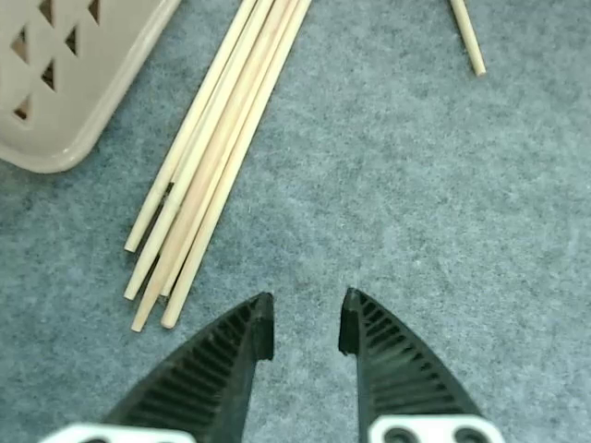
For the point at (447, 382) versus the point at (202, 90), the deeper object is the point at (202, 90).
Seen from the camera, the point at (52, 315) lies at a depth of 16.7 cm.
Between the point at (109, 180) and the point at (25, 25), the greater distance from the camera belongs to the point at (109, 180).
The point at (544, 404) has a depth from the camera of 17.3 cm.
